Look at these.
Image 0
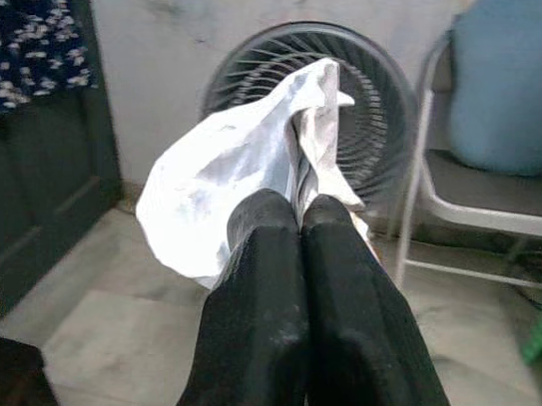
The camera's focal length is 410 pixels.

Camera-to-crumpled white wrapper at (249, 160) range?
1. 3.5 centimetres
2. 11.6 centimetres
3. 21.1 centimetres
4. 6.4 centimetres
2
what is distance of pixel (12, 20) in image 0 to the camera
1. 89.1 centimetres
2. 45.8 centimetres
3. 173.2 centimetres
1
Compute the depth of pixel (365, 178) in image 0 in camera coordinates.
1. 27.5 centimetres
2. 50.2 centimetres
2
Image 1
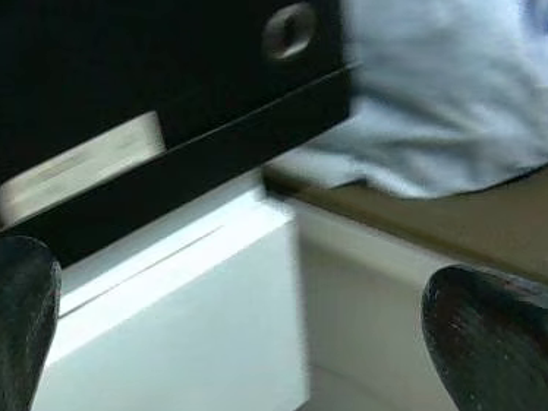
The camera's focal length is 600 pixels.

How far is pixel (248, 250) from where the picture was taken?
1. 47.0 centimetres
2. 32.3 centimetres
2
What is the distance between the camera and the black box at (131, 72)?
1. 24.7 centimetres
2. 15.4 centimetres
1
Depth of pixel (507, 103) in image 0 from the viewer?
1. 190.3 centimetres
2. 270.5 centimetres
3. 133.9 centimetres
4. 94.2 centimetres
4
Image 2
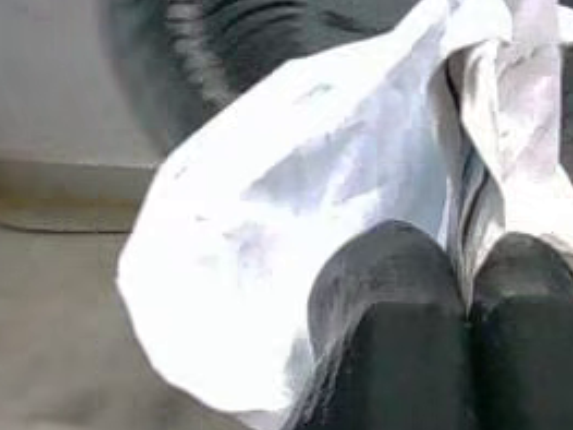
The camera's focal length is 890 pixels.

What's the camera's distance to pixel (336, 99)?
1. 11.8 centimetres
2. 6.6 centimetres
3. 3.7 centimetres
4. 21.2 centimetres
1
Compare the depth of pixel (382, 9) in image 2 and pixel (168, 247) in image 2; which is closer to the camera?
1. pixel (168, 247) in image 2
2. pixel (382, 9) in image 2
1
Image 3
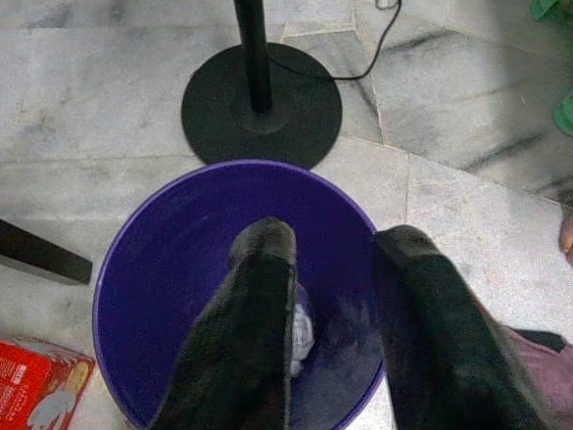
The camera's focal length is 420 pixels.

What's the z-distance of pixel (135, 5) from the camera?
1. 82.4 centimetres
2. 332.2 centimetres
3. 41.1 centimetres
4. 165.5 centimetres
1
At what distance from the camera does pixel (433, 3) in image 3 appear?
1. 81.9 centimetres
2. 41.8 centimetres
1
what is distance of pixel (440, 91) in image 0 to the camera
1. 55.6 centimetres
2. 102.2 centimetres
2
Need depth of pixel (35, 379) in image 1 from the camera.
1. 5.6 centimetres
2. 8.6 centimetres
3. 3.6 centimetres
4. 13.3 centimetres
2
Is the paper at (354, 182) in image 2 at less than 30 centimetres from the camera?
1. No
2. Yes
2
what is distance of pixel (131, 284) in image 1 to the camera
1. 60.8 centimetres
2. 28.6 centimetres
2
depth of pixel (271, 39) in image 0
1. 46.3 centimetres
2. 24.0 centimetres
1
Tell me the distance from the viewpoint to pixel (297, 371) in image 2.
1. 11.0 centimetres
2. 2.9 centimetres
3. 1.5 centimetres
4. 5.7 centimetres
1
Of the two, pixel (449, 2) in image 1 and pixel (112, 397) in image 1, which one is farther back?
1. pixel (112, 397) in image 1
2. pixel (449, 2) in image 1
2
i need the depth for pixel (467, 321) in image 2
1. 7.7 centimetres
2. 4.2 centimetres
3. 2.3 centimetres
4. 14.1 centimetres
1
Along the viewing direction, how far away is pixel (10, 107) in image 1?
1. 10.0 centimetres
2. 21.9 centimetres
2
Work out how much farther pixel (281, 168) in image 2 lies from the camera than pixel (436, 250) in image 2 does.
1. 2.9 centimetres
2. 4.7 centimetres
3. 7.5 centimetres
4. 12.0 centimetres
1
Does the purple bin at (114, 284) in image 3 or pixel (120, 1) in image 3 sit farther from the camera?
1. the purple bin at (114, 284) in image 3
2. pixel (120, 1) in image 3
2
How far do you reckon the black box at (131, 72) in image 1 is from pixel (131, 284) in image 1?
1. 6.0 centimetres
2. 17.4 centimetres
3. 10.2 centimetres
3
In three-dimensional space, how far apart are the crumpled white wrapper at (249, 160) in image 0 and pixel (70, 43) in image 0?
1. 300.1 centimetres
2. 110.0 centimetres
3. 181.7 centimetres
2
